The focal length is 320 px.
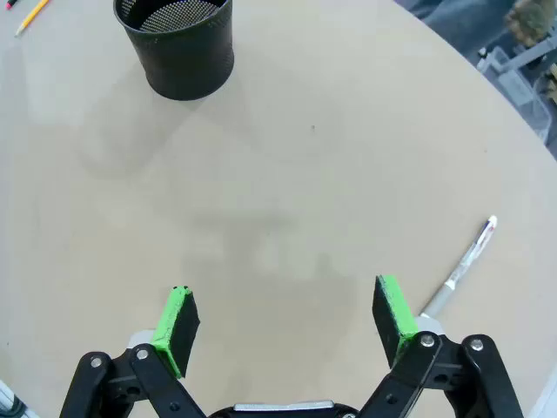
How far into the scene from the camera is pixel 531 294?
28.2cm

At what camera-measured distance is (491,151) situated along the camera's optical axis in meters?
0.287

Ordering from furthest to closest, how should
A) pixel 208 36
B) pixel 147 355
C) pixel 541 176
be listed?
1. pixel 541 176
2. pixel 208 36
3. pixel 147 355

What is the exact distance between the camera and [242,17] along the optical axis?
26.1 cm

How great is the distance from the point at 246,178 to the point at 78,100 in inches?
6.89

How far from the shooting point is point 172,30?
0.156 metres

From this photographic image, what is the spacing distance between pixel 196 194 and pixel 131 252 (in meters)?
0.070

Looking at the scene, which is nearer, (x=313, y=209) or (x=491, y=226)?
(x=313, y=209)

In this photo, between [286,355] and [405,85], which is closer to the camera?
[286,355]

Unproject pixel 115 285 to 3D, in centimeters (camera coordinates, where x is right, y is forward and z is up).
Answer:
(-13.2, 22.6, -5.6)

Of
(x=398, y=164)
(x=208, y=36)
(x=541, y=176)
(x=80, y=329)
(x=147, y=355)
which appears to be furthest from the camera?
(x=541, y=176)

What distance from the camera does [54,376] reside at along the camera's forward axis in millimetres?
208

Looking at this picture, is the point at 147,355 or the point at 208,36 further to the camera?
the point at 208,36

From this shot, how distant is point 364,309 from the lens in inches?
9.91

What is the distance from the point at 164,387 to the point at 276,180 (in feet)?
0.634

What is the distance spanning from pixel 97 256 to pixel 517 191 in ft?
1.415

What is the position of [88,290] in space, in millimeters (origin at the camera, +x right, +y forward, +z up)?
(-157, 222, -62)

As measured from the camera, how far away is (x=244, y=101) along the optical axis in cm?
25.4

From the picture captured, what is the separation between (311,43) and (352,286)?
0.737 ft

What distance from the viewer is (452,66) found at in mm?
291

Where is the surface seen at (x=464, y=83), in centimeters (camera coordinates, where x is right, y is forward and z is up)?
(20.9, 29.1, 14.9)

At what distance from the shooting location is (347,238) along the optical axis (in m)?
0.255

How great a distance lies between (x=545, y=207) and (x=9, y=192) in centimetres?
59.4
